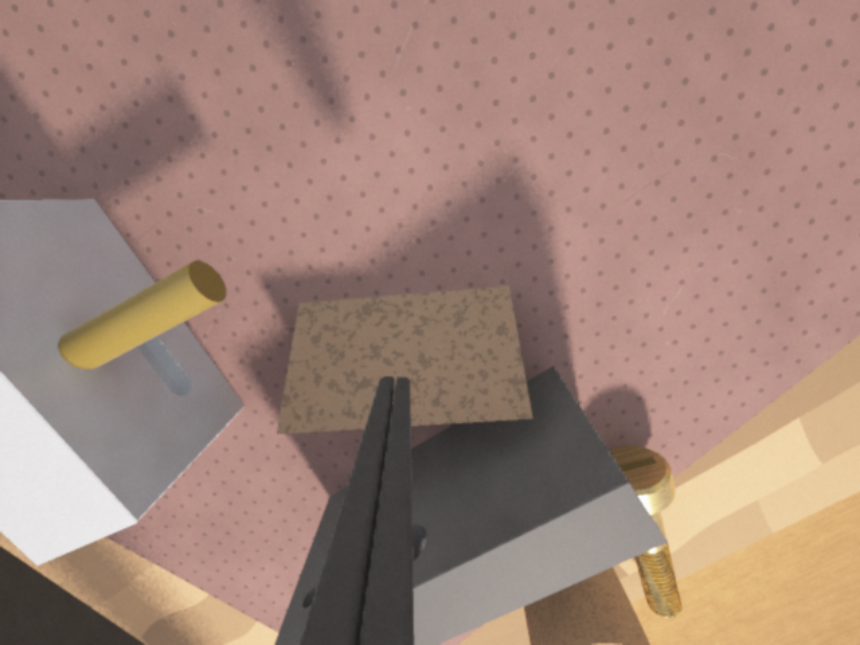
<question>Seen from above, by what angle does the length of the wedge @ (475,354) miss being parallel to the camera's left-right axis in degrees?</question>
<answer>5</answer>
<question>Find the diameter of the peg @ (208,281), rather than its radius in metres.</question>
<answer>0.017</answer>
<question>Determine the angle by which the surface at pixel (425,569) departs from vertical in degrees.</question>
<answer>0</answer>
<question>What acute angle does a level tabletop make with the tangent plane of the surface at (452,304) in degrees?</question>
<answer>50</answer>
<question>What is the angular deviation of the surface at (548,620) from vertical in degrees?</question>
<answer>1</answer>
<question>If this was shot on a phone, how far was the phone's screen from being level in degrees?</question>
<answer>19</answer>
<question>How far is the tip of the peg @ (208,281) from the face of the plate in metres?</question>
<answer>0.064</answer>
